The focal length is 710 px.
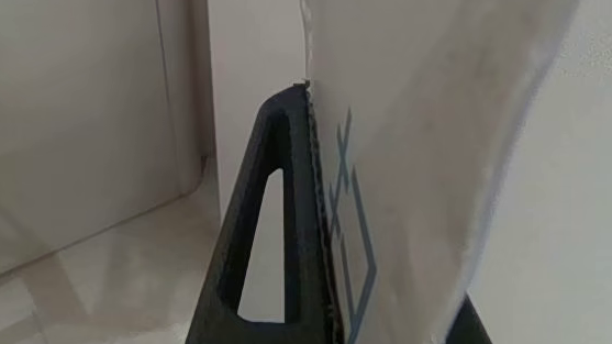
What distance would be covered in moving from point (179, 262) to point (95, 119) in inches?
10.56

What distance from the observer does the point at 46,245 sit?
1.020 meters

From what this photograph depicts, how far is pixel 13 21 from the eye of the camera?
0.729 m

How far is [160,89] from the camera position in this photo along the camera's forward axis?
0.897 metres

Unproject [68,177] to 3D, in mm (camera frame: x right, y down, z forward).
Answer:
(-324, 8, 943)

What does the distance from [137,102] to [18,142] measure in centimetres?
15.7

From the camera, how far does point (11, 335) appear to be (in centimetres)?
98.9

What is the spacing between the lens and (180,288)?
101.2cm

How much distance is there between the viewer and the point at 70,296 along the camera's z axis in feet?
3.342

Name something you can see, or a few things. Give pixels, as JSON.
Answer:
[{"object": "sign", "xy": [454, 25]}]

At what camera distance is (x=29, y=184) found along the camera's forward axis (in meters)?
0.923

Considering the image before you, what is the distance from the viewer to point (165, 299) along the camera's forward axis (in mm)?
1007

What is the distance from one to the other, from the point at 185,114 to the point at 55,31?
23.9 centimetres

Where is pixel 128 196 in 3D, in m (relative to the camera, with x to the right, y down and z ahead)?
(-0.261, 0.035, 1.020)
